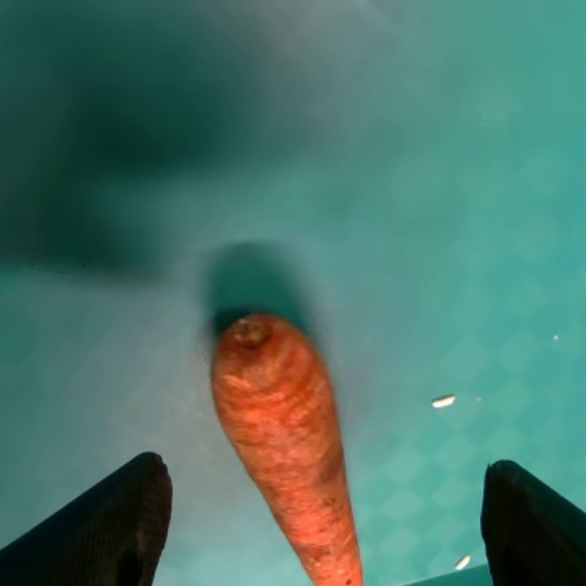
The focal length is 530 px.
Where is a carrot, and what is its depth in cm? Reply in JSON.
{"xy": [271, 383], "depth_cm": 11.1}
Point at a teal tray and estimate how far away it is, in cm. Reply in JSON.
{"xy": [481, 178], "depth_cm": 13.4}
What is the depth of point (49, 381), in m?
0.129
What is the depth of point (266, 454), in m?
0.121
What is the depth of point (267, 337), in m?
0.113
